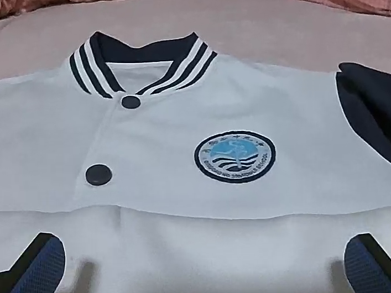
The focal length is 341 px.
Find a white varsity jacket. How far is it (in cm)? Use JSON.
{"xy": [206, 118], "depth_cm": 29.8}
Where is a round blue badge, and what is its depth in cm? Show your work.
Location: (234, 157)
Endpoints: (196, 157), (274, 157)
Apparent size = 274 - 196 = 78 px
Physical size ~ 5.7 cm
Distance = focal length * physical size / apparent size = 341 * 5.7 / 78 = 24.9 cm
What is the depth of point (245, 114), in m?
0.304
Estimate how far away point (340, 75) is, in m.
0.346
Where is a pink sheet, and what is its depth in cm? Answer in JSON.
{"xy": [261, 14], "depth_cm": 64.7}
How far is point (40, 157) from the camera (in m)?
0.249
